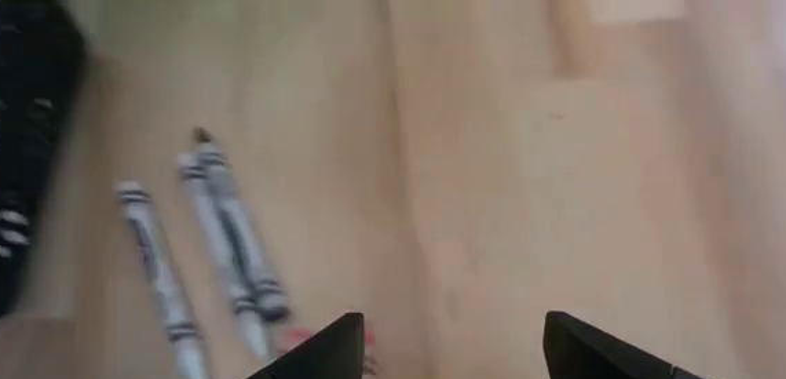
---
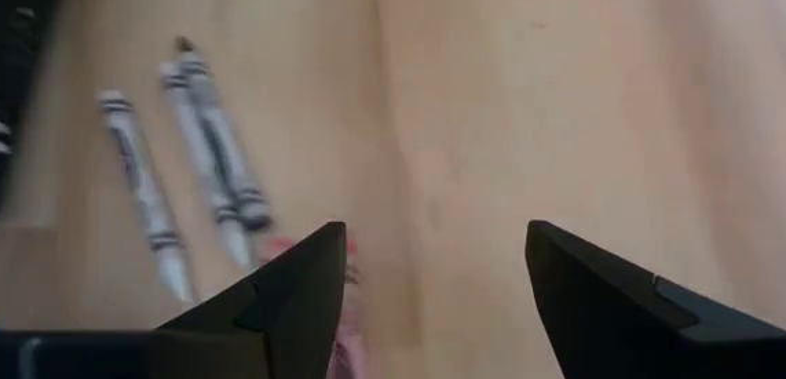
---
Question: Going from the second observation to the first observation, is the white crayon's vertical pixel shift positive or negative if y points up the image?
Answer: negative

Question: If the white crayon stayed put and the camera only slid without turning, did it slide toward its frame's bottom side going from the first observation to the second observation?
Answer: yes

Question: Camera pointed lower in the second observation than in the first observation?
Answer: yes

